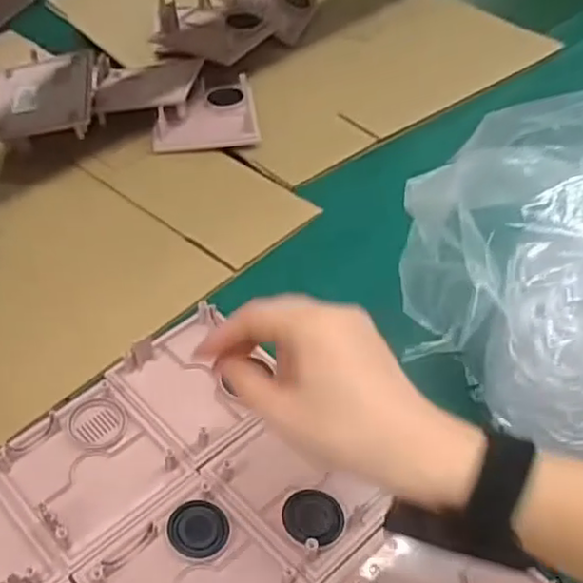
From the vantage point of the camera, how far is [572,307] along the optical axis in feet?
1.31

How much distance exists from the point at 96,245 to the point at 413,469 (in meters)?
0.38

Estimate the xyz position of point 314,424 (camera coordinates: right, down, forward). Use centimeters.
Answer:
(1.0, 6.2, 29.0)

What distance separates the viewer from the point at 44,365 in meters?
0.47

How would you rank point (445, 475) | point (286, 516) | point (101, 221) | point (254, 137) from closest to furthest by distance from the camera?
1. point (445, 475)
2. point (286, 516)
3. point (101, 221)
4. point (254, 137)

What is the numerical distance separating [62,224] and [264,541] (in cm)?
35.4

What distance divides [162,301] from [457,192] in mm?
240

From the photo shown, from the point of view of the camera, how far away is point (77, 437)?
416 millimetres

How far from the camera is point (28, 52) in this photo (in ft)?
2.50

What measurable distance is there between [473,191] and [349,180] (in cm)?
21.0

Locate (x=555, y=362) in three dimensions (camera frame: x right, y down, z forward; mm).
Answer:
(155, 46, 407)

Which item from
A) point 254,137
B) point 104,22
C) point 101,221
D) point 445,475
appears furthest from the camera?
point 104,22

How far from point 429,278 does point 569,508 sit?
169 mm

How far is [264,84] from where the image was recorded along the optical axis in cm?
75.4

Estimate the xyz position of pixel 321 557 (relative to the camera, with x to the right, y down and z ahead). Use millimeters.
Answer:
(20, 167, 381)

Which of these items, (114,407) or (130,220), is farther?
(130,220)

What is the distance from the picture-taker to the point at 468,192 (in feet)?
1.51

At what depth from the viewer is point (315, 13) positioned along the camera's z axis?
0.87 m

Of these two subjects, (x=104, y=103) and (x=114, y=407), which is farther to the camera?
(x=104, y=103)

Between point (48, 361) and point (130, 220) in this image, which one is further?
point (130, 220)

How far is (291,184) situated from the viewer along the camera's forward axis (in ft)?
2.11

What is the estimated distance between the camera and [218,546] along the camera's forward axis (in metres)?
0.38

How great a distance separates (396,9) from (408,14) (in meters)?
0.02
